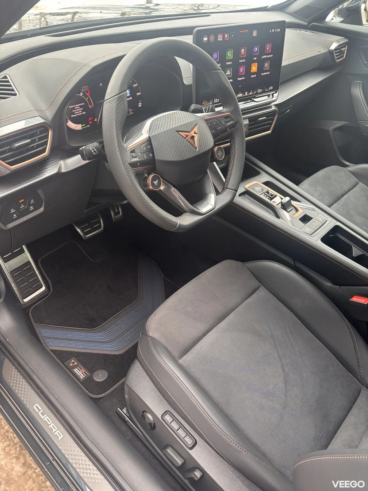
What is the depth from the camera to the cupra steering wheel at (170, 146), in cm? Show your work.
Edge pixels: (173, 38), (173, 231)
Real size across the view ≈ 39.4 cm
Size in pixels = 231 - 38 = 193 px
Focal length ≈ 370 px
Depth = focal length · real size / size in pixels = 370 · 39.4 / 193 = 75.5 cm
